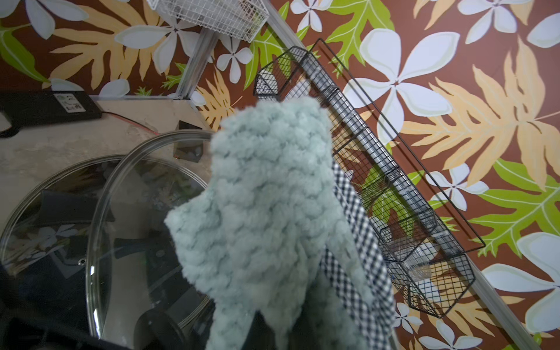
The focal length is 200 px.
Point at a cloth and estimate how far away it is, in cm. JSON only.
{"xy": [251, 234], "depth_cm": 6.5}
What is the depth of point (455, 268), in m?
0.478
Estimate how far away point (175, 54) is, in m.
0.606
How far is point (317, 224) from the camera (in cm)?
7.3
